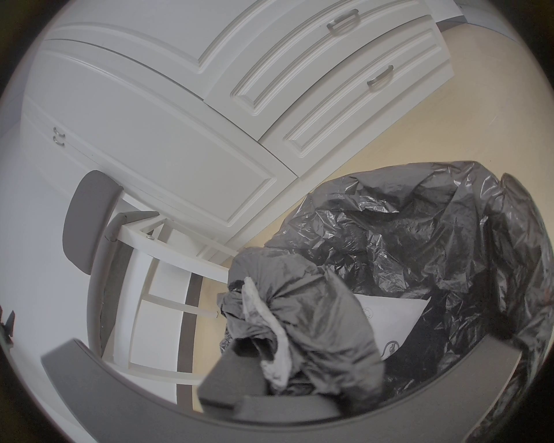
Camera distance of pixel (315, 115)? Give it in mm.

350 millimeters

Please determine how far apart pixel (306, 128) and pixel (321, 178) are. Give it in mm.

188 millimeters

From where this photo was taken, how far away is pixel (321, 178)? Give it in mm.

511 millimeters

